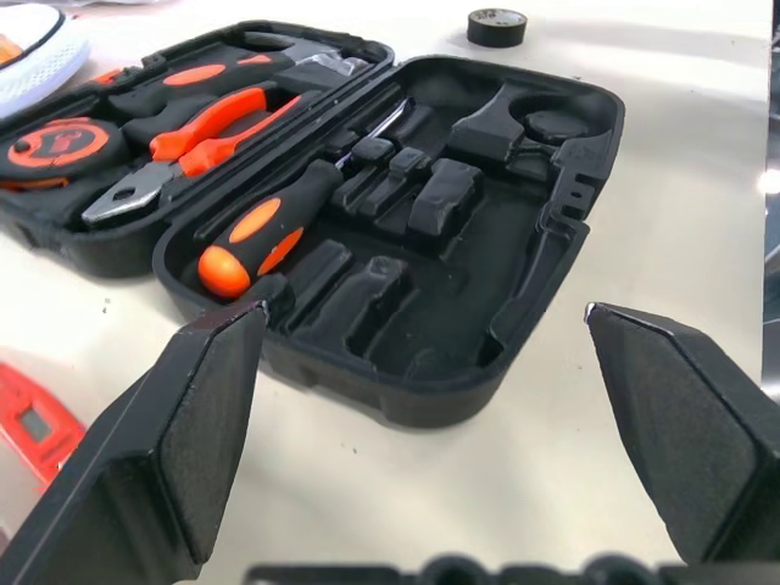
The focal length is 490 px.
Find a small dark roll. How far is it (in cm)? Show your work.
Pixel: (497, 23)
Endpoints: (468, 26), (524, 30)
Span in the image = √((524 - 468)² + (30 - 26)²) = 56 px
Physical span ≈ 4.7 cm
Distance = focal length · physical span / span in the image = 490 · 4.7 / 56 = 41.1 cm
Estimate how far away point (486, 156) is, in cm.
24.8
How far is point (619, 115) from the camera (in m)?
0.257
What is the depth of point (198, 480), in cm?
6.8
